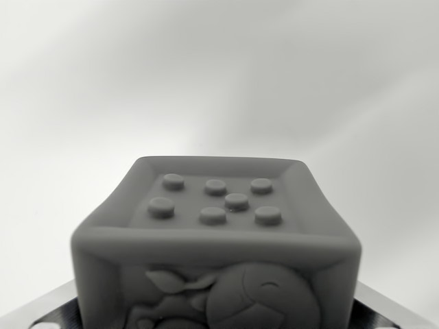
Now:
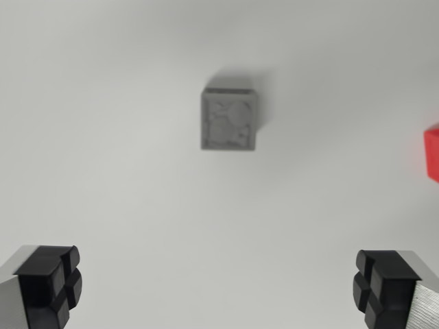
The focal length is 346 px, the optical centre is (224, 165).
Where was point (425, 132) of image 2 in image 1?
out of view
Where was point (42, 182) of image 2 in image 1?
out of view
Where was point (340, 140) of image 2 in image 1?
[428, 207]
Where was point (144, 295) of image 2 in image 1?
out of view
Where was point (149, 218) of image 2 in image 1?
out of view
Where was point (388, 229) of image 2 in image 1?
out of view
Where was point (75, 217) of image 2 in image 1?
out of view
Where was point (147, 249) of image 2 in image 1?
out of view
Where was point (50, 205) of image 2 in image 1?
out of view
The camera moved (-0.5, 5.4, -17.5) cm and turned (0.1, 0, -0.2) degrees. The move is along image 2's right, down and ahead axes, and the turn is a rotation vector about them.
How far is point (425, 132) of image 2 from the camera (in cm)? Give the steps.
Same point in image 1: out of view, so can't triangulate
Depth ≈ 37.9 cm
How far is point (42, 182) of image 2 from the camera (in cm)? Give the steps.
Same point in image 1: out of view, so can't triangulate
Depth ≈ 41.0 cm
